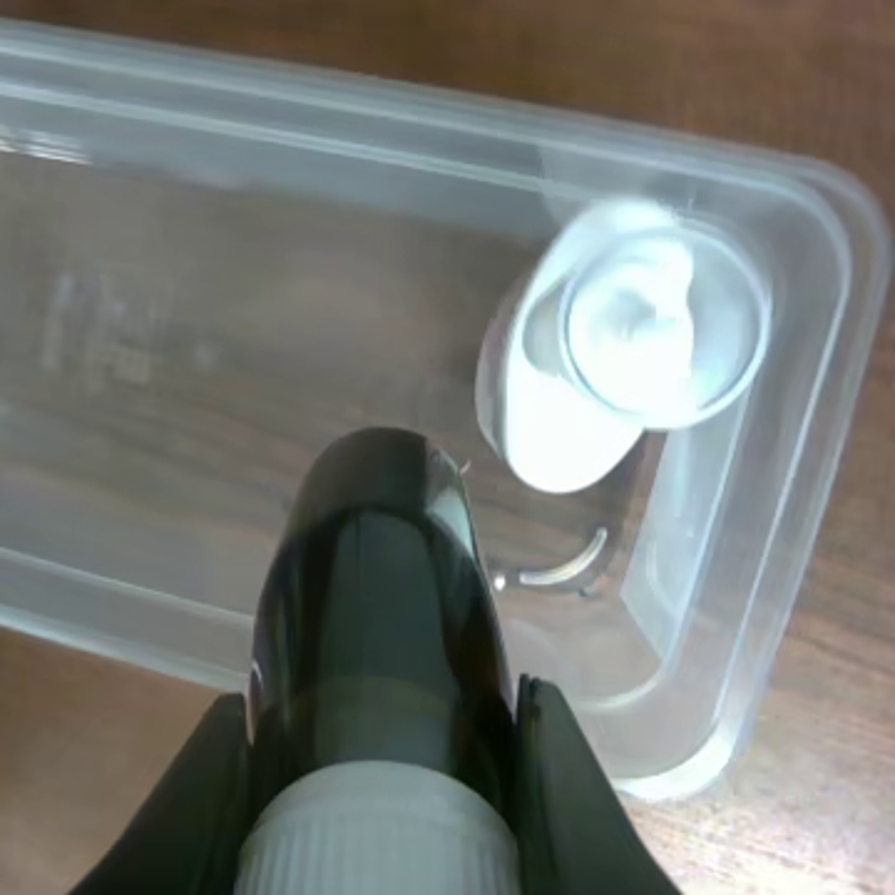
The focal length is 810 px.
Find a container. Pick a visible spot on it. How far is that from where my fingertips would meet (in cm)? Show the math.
Where the fingertips would meet: at (329, 740), depth ≈ 9.5 cm
Container: at (8, 274), depth ≈ 28.7 cm
Forward = object depth - fingertip depth = 28.7 - 9.5 = 19.2 cm
Right of the fingertips ≈ -11.5 cm
Down from the fingertips ≈ -9.5 cm
Distance = sqrt(forward^2 + right^2 + down^2) = sqrt(19.2^2 + (-11.5)^2 + (-9.5)^2) = 24.3 cm
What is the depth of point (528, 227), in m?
0.256
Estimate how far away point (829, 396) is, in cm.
24.7
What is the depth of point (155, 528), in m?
0.288
